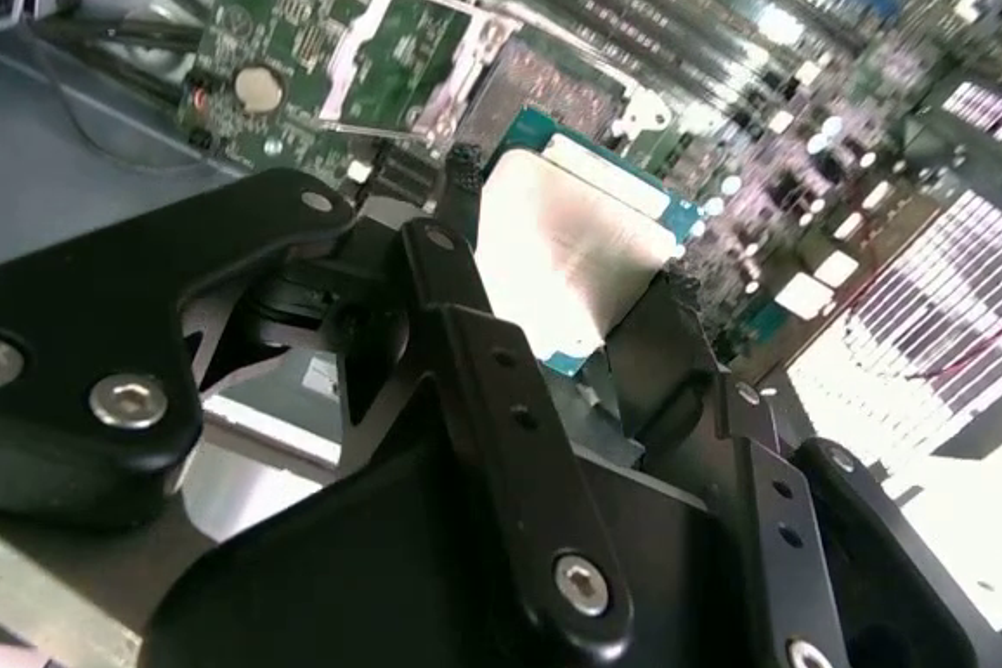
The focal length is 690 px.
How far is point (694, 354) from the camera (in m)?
0.128
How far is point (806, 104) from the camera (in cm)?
30.4
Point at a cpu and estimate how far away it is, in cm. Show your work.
Location: (562, 245)
Endpoints: (482, 193), (638, 297)
Apparent span = √((638 − 482)² + (297 − 193)²) = 187 px
True span ≈ 4.1 cm
Depth = focal length × true span ÷ apparent span = 690 × 4.1 ÷ 187 = 15.1 cm
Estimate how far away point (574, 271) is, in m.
0.148
